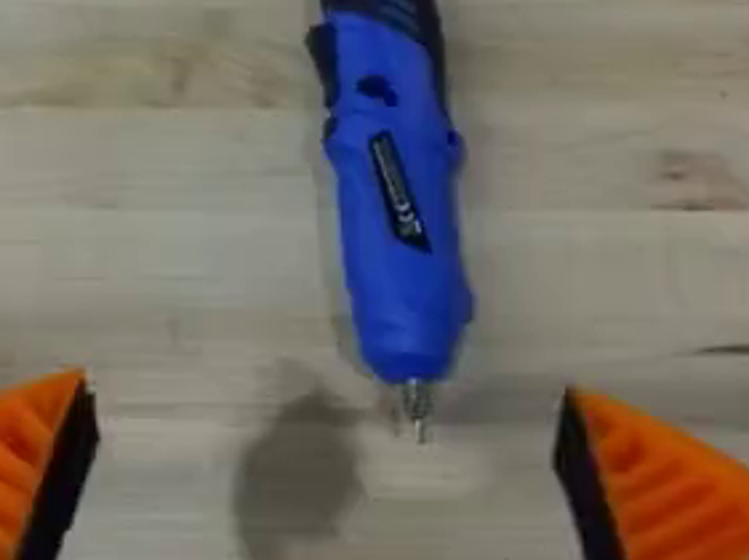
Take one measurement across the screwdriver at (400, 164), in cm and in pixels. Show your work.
Actual size ≈ 5.4 cm
Edges: (330, 174), (462, 156)
Size in pixels = √((462 − 330)² + (174 − 156)²) = 133 px
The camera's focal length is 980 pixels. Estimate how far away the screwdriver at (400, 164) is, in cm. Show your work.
Distance from the camera = focal length × actual size ÷ size in pixels = 980 × 5.4 ÷ 133 = 39.8 cm
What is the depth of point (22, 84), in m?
0.443
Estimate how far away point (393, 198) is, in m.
0.379
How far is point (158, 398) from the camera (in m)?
0.418
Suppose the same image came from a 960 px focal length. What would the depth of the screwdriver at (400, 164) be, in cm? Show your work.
Distance from the camera = focal length × actual size ÷ size in pixels = 960 × 5.4 ÷ 133 = 39.0 cm
